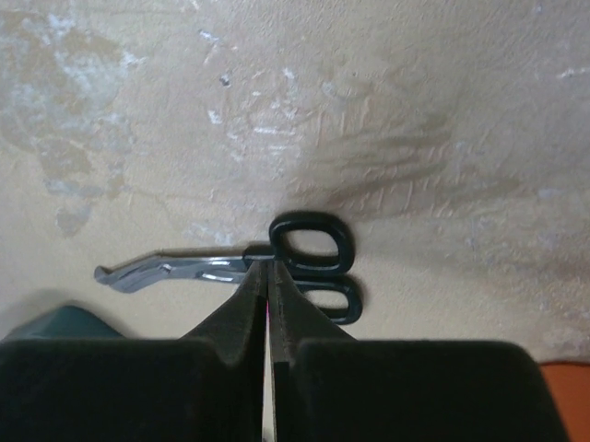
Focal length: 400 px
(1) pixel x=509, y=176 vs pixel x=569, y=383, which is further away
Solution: pixel x=569, y=383
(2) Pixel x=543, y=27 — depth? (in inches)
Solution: 3.7 in
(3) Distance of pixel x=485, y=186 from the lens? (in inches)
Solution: 4.9 in
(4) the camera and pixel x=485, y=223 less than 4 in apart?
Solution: no
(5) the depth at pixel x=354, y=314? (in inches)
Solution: 6.9 in
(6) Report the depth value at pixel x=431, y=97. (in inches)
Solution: 4.4 in
